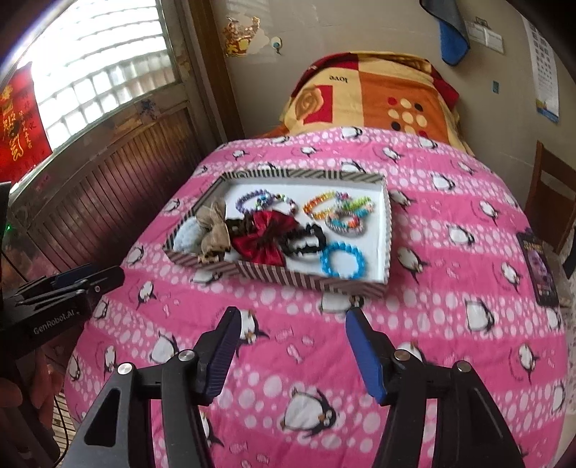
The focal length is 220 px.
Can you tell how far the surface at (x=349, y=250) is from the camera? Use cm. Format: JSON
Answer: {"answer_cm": 28.8}
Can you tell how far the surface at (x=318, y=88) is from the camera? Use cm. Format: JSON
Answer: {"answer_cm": 51.7}
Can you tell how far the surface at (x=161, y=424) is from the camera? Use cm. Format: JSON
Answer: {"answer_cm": 16.9}
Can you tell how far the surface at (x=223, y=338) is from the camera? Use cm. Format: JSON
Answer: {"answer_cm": 9.1}
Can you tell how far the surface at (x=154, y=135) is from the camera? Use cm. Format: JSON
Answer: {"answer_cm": 48.9}
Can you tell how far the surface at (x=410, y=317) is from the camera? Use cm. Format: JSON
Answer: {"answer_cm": 22.0}
